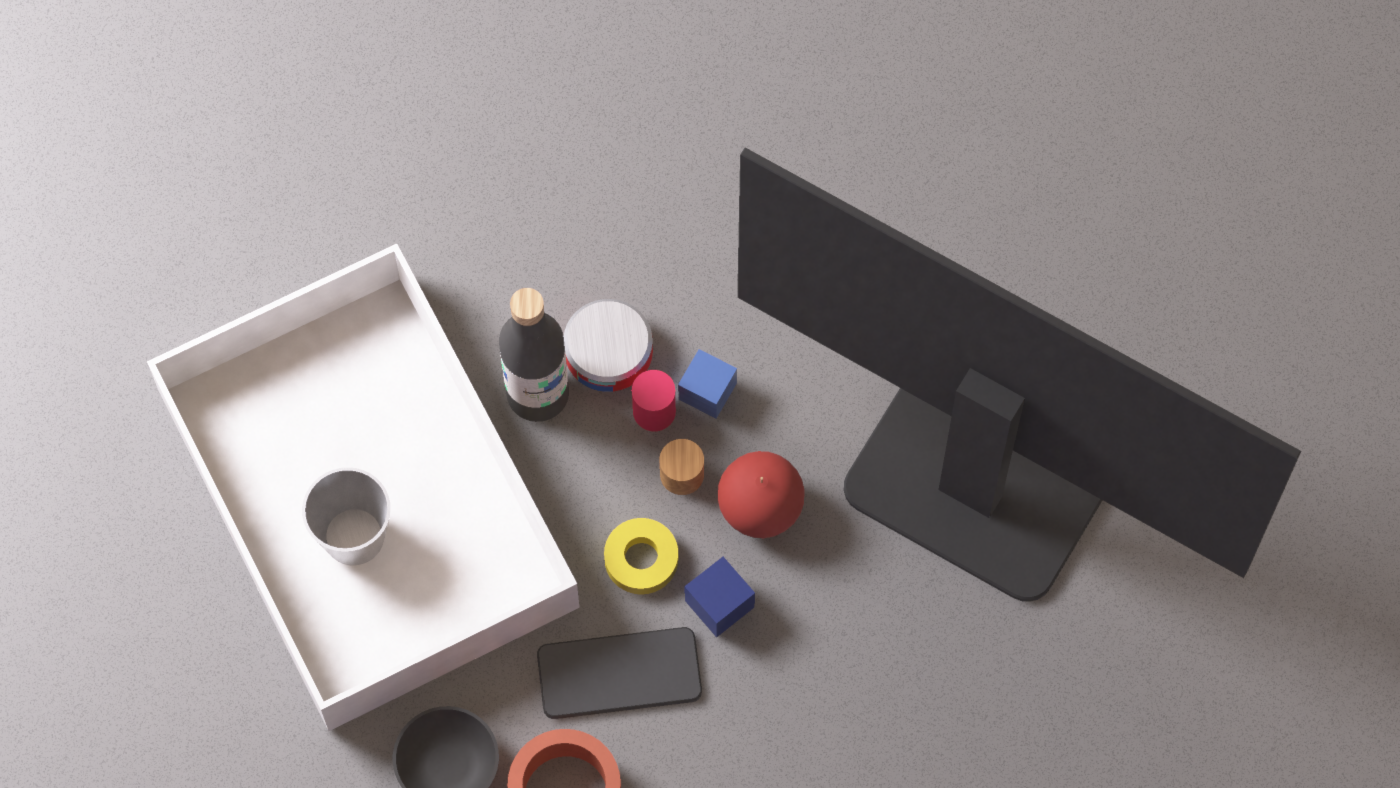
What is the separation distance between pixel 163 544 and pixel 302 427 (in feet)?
0.564

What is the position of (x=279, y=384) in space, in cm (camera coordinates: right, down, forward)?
(-40.2, -0.9, 358.9)

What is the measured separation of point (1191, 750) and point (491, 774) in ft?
2.118

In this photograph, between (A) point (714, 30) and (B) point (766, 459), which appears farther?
(A) point (714, 30)

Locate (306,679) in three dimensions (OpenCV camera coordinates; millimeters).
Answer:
(-358, 260, 3413)

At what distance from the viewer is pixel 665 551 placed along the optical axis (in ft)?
11.526

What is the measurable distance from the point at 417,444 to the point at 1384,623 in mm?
925

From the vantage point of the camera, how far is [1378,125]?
12.084 ft

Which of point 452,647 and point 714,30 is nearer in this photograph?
point 452,647

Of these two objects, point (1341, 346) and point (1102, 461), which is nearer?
point (1102, 461)

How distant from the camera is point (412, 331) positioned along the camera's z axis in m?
3.607

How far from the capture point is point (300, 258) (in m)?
3.637

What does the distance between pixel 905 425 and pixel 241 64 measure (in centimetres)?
75.3

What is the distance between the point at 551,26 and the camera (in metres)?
3.722

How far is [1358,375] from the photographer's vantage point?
3593mm

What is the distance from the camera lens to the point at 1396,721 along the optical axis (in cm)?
347.5

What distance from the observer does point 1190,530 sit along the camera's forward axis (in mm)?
3348

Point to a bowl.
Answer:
(445, 750)
